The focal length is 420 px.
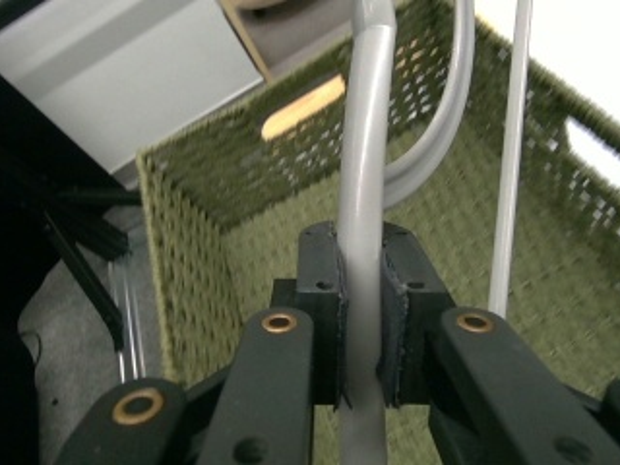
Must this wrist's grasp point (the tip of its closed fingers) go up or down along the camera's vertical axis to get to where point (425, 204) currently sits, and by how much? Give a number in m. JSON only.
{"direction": "up", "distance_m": 0.029}

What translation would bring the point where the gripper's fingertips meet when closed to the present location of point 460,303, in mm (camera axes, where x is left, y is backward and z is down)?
(-94, -178, 43)

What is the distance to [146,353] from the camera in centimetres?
109.7

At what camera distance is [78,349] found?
1.127 m

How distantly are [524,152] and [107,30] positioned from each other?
1.236 meters

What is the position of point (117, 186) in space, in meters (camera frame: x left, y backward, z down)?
(0.567, -1.228, -0.134)

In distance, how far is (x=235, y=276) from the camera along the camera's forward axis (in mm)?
374

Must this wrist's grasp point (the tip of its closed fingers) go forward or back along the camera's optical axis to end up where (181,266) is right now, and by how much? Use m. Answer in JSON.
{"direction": "forward", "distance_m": 0.174}

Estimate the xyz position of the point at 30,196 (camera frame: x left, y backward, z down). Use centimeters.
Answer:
(70.5, -104.6, -9.0)

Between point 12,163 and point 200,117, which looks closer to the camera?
point 12,163

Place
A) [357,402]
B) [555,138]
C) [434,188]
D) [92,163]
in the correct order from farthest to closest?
[92,163] → [434,188] → [555,138] → [357,402]

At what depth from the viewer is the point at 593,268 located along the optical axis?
0.885 feet

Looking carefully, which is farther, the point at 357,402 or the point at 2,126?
the point at 2,126

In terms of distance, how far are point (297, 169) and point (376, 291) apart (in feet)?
0.982

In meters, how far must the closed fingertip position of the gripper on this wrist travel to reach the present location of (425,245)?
0.225

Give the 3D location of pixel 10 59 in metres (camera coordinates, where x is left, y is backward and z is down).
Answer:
(0.808, -1.118, -0.468)

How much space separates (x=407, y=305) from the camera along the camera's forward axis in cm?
7.9

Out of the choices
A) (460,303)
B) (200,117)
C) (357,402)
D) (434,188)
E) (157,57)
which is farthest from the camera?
(200,117)

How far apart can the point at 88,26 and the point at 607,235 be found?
131.5 centimetres

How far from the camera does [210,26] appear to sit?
127.1 centimetres

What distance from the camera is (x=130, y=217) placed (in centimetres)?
132.9

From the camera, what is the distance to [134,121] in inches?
53.69

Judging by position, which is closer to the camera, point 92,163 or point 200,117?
point 92,163

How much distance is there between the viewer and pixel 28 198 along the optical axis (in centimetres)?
104.6

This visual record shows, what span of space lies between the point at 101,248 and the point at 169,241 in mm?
1084

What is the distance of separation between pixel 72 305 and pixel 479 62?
1.266m

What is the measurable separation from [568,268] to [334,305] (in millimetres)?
259
